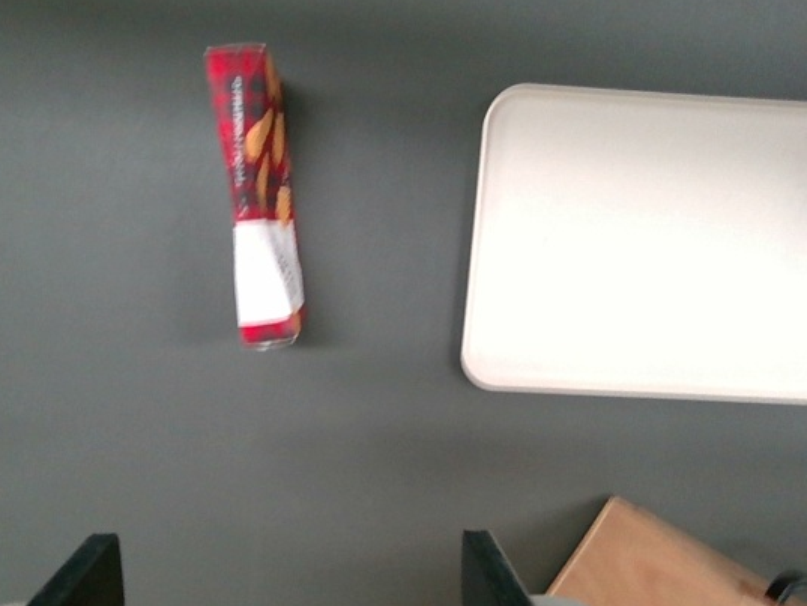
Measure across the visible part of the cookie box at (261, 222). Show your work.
Physical size ≈ 21.4 cm
Edge pixels: (239, 43), (277, 346)
Size in the image = √((277 − 239)² + (346 − 43)²) = 305 px
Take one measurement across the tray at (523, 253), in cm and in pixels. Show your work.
Physical size ≈ 27.4 cm
Edge pixels: (632, 396), (647, 94)
Size in the image = √((647 − 632)² + (396 − 94)²) = 302 px
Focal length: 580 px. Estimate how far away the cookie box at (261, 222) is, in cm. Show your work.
Distance from the camera = focal length × physical size / size in the image = 580 × 21.4 / 305 = 40.7 cm
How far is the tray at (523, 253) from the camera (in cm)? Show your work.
Distance from the camera = focal length × physical size / size in the image = 580 × 27.4 / 302 = 52.6 cm
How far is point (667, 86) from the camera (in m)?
0.51
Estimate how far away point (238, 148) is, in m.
0.41
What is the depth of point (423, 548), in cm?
58.7
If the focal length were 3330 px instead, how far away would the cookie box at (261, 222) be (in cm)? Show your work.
Distance from the camera = focal length × physical size / size in the image = 3330 × 21.4 / 305 = 233.6 cm
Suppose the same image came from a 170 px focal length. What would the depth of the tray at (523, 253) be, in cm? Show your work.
Distance from the camera = focal length × physical size / size in the image = 170 × 27.4 / 302 = 15.4 cm
